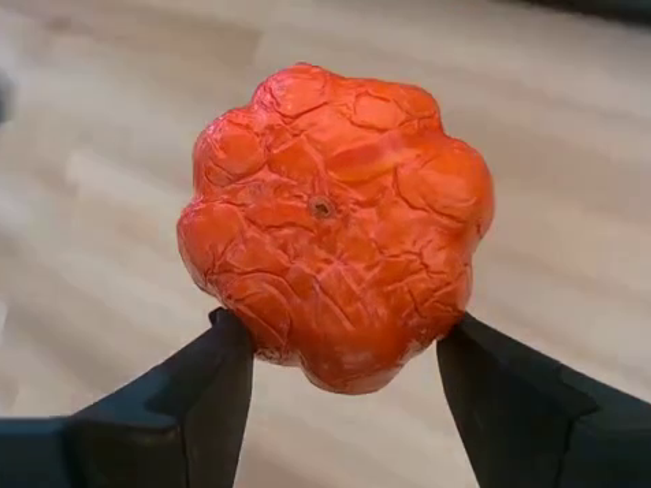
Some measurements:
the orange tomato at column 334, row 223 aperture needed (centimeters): 6
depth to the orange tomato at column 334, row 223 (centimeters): 9
